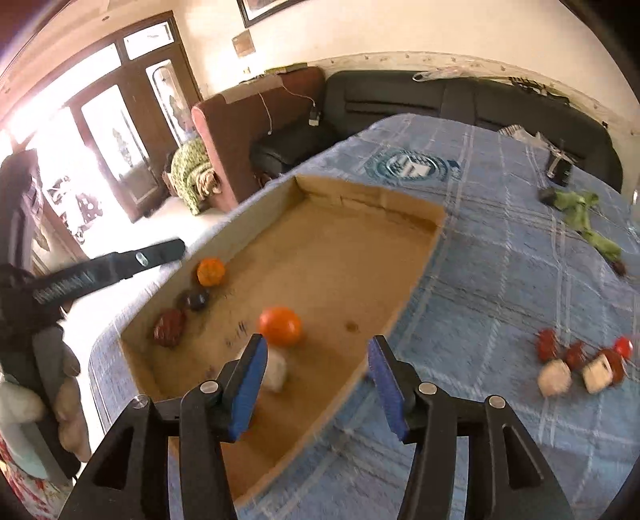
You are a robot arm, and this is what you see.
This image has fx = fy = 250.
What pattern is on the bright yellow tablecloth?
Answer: The tablecloth is blue rather than yellow, and it has a plaid pattern.
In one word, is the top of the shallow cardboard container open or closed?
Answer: Open
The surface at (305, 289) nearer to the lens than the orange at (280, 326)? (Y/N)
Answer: N
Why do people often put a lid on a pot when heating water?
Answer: A lid traps heat, so the water boils faster.
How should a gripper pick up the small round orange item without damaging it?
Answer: Gently, with a light squeeze
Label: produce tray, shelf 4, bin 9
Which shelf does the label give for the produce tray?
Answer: Shelf 4
